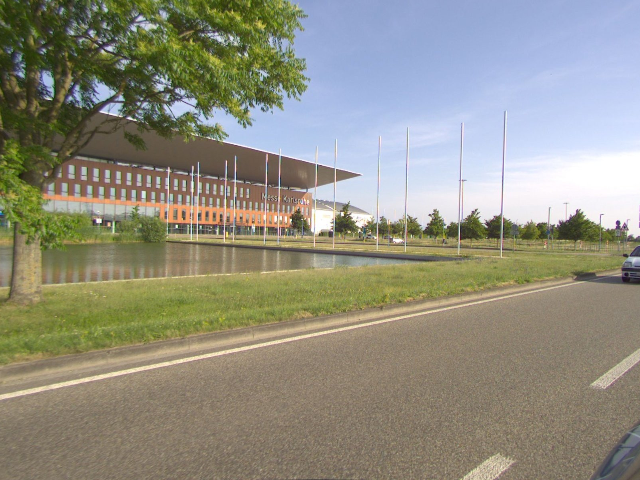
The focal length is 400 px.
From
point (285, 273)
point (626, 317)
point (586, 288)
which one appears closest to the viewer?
point (626, 317)

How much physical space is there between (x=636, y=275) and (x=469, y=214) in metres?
63.2

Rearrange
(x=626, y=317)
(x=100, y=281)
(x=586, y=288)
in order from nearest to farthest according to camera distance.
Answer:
(x=626, y=317), (x=586, y=288), (x=100, y=281)

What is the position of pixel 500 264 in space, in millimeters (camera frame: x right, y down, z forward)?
(11273, 1475, 24765)

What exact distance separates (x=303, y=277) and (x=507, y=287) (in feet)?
23.4

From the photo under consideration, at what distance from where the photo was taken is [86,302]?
9.59 meters

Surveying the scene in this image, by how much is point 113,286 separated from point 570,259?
29341 millimetres

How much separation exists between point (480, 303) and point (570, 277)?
8.05 meters

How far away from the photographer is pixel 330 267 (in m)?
19.6

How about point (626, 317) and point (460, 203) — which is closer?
point (626, 317)

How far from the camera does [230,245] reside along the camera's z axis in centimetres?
5288

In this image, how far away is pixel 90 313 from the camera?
28.3 ft

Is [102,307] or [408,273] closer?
[102,307]

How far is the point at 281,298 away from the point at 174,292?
3123 millimetres

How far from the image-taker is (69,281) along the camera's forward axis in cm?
1296

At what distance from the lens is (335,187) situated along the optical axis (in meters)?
44.6

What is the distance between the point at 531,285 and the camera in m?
12.5

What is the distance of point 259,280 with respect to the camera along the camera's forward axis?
1409 cm

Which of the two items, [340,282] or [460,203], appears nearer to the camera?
[340,282]

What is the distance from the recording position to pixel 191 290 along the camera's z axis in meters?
10.7

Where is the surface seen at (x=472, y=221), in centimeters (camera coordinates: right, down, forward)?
(2886, -343, 7496)

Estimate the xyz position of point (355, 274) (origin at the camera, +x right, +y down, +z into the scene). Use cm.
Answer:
(149, 140, 1697)

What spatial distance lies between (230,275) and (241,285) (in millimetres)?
2380
